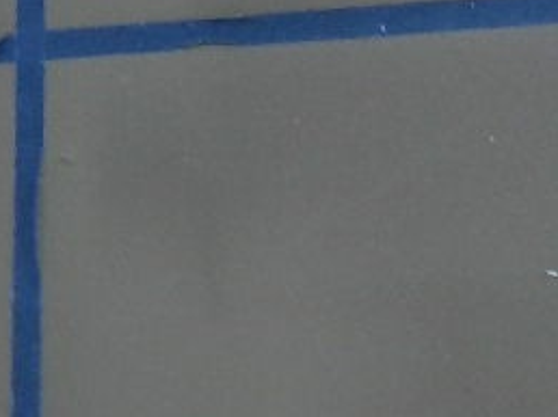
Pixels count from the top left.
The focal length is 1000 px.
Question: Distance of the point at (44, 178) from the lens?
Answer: Roughly 32.1 cm.

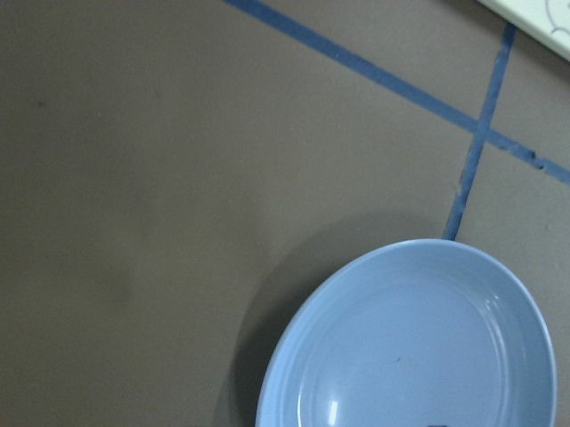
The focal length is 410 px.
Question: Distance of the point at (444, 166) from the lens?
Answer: Roughly 27.2 cm.

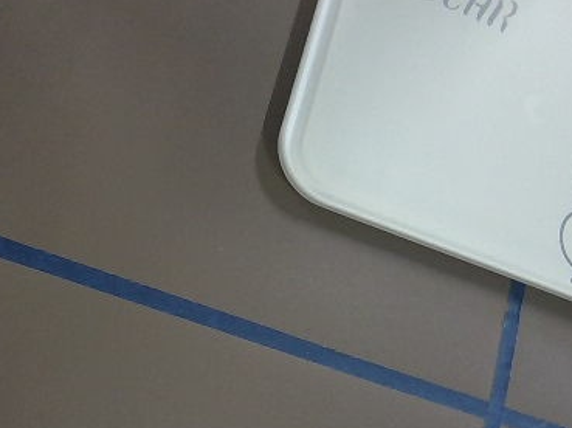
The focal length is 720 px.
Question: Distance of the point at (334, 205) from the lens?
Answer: Roughly 39.0 cm.

